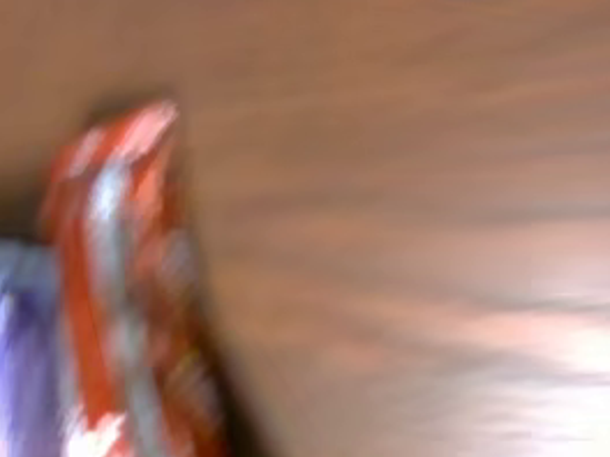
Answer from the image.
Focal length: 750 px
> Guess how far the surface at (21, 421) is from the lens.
It's 0.263 m away.
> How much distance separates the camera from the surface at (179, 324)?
Approximately 0.270 m.
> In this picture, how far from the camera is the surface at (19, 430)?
Around 0.263 m.
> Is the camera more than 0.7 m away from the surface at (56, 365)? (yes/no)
No
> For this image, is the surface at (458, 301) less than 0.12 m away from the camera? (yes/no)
No
